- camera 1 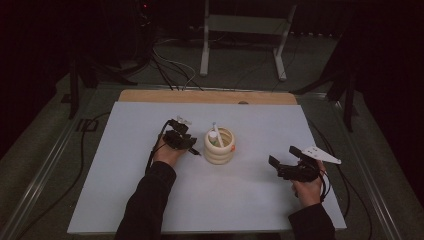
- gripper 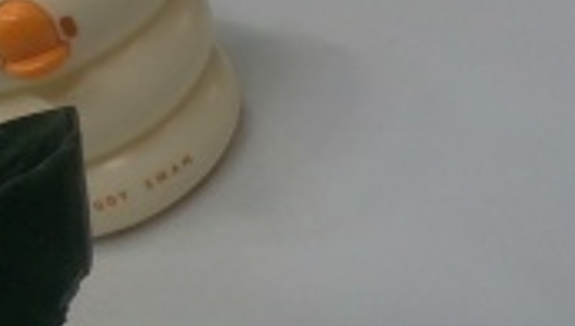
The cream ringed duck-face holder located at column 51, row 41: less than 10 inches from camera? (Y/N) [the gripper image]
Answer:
Y.
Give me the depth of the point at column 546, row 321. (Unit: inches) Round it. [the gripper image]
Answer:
8 inches.
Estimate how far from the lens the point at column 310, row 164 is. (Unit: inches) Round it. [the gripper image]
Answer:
10 inches.
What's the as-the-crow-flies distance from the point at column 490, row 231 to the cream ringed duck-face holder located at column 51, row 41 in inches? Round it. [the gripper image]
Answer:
5 inches.
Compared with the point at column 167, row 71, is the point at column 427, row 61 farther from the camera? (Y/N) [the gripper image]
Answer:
Y.
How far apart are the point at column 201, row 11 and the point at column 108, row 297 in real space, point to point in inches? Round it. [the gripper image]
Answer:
4 inches.
